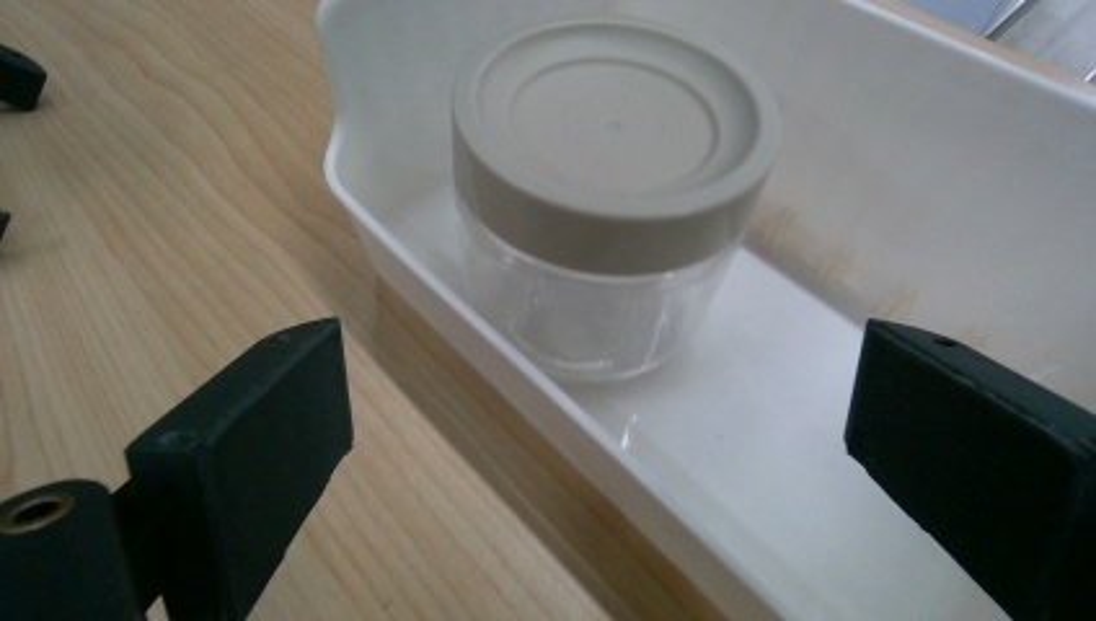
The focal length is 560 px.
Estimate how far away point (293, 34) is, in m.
0.308
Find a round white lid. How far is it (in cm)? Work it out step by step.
Position in the image: (619, 122)
Edge pixels: (456, 147), (776, 147)
Span in the image = 776 − 456 = 320 px
Physical span ≈ 7.3 cm
Depth = focal length × physical span / span in the image = 560 × 7.3 / 320 = 12.8 cm
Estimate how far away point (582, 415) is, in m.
0.130
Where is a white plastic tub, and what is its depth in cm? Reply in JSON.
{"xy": [926, 223], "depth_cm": 18.3}
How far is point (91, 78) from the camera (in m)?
0.278
